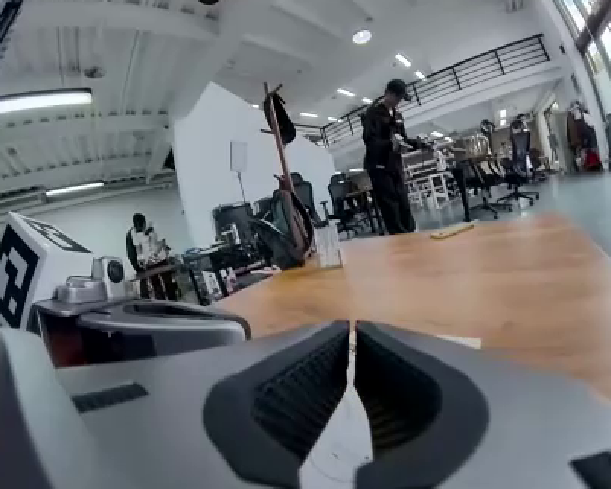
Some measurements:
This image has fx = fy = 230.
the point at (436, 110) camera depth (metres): 4.62
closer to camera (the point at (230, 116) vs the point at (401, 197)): point at (401, 197)
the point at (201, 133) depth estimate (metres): 3.23
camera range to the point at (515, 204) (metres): 2.24
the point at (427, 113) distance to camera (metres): 4.82
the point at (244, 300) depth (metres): 0.71
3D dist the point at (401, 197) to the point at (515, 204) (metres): 1.85
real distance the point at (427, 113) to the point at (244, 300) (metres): 6.37
